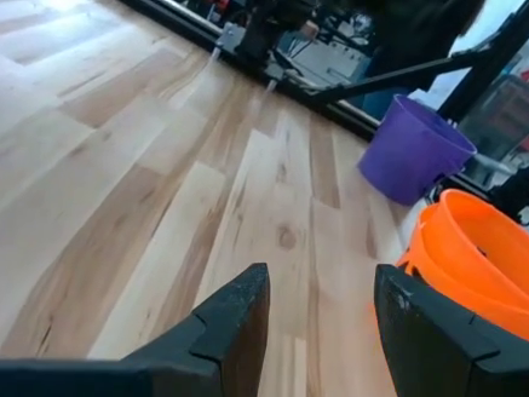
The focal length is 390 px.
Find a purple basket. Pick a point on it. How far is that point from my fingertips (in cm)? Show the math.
Where the fingertips would meet: at (327, 285), depth ≈ 11.0 cm
Purple basket: at (418, 151), depth ≈ 53.9 cm
Forward = object depth - fingertip depth = 53.9 - 11.0 = 42.9 cm
Right of the fingertips ≈ 16.5 cm
Down from the fingertips ≈ -10.8 cm
Distance = sqrt(forward^2 + right^2 + down^2) = sqrt(42.9^2 + 16.5^2 + (-10.8)^2) = 47.2 cm
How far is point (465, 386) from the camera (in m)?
0.06
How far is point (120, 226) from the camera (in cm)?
28.1
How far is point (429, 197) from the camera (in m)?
0.69
